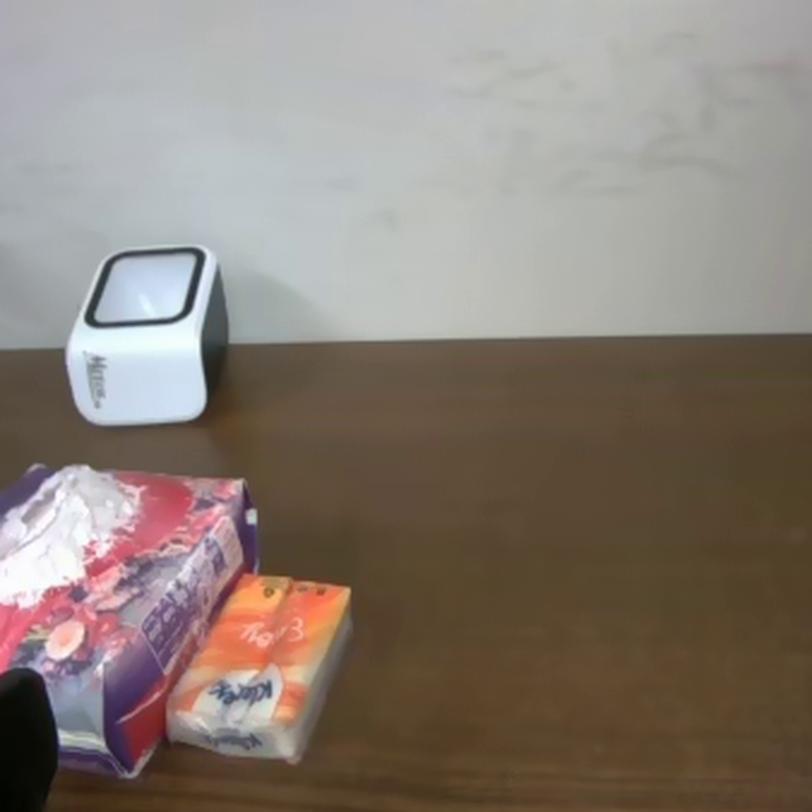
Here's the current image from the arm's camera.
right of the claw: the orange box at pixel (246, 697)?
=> No.
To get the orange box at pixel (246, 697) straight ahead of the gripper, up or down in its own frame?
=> Down.
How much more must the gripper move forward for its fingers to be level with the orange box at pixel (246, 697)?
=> 147 mm.
